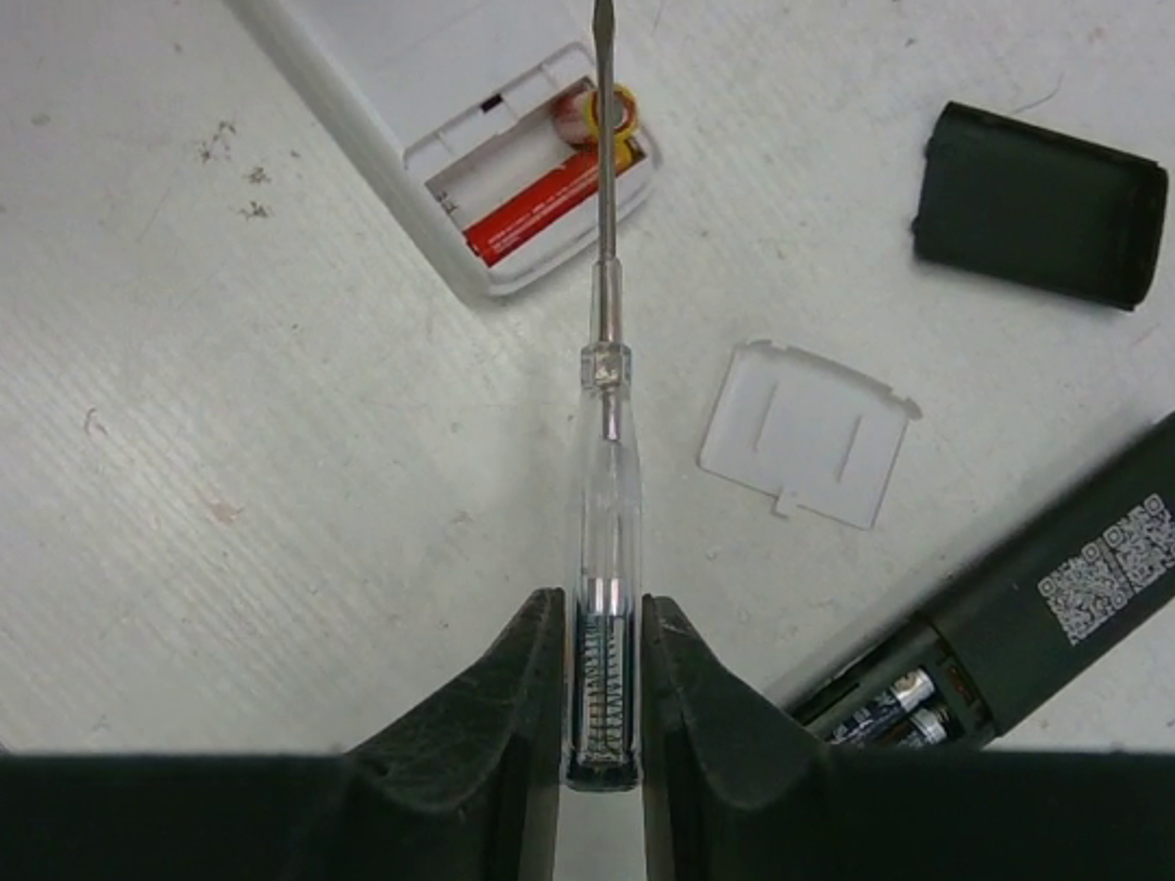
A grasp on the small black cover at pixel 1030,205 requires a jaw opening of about 3.9 centimeters.
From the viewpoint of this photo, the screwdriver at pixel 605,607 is 13.4 centimeters away.
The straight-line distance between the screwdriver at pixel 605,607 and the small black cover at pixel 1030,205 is 16.3 centimeters.
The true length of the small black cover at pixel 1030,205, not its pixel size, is 6.3 centimeters.
